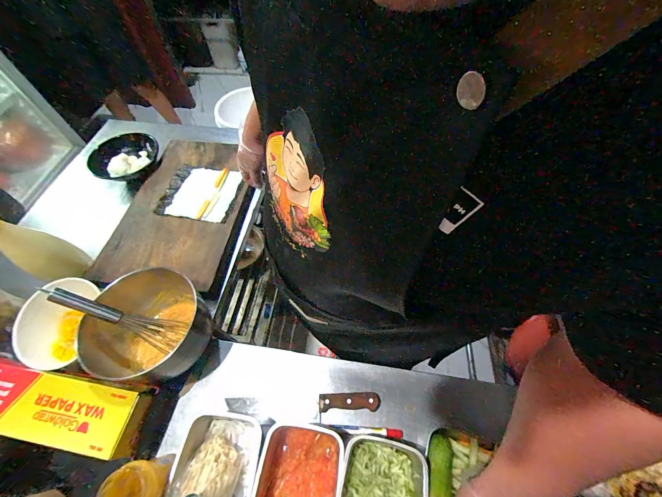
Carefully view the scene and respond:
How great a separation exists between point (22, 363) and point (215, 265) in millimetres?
391

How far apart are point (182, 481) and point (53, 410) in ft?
0.803

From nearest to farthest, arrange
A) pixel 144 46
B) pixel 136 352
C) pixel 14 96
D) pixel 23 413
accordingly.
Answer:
pixel 23 413 < pixel 136 352 < pixel 14 96 < pixel 144 46

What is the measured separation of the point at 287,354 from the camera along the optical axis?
627 millimetres

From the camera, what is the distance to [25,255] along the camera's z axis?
2.469 feet

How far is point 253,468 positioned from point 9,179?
5.208 feet

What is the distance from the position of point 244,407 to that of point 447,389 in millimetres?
398

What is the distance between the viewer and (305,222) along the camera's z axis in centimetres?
27.3

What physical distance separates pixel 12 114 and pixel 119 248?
52.45 inches

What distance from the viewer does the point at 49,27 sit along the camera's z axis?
1.471 m

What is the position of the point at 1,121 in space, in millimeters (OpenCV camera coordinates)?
(-1485, -572, 1300)

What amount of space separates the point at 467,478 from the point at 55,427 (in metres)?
0.648

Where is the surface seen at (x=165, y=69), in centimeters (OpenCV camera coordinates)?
(-115.7, -125.0, 201.0)

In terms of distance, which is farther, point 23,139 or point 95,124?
point 95,124

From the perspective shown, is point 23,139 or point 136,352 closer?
point 136,352

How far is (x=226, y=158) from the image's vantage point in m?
0.895

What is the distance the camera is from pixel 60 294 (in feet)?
1.661

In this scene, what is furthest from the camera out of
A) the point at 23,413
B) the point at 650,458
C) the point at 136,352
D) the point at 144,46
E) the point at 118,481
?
the point at 144,46

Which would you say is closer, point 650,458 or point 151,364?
point 650,458

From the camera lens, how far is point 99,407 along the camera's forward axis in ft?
1.571

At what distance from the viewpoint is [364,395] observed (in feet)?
1.823

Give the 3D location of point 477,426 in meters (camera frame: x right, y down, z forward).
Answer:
(0.265, 0.321, 0.520)

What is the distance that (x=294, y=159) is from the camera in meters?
0.253
